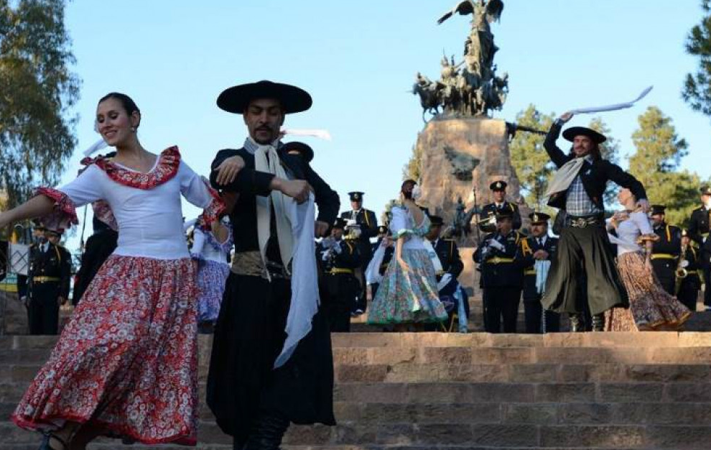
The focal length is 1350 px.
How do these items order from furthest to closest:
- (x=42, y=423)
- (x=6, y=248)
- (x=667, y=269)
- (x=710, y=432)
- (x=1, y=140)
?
(x=1, y=140) → (x=667, y=269) → (x=6, y=248) → (x=710, y=432) → (x=42, y=423)

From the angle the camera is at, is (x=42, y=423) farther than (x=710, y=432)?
No

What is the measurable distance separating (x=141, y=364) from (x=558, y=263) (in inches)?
289

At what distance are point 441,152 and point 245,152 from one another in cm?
3454

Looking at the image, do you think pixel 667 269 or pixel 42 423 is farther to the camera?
pixel 667 269

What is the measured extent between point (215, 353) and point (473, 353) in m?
4.93

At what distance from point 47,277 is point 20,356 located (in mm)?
7095

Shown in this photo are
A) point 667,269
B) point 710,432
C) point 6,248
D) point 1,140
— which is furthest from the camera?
point 1,140

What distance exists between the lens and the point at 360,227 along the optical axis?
22126mm

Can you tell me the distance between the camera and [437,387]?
10.2 m

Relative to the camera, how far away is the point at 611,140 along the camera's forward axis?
70.1 metres

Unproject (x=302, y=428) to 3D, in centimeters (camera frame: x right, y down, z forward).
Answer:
(-37, 143, 947)

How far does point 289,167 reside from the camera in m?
6.91

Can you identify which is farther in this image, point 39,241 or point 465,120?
point 465,120

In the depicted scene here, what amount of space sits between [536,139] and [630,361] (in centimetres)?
6329

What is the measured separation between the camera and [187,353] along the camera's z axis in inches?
252

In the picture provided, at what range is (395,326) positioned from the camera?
17.7 m

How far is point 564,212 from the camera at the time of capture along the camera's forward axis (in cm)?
1307

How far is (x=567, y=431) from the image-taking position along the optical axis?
9.32 meters

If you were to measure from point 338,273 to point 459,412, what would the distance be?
34.5ft

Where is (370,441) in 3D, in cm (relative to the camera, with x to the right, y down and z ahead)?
(11, 150, 938)

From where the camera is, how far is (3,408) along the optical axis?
10003mm

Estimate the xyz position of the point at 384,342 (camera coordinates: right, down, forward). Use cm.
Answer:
(27, 110, 1267)
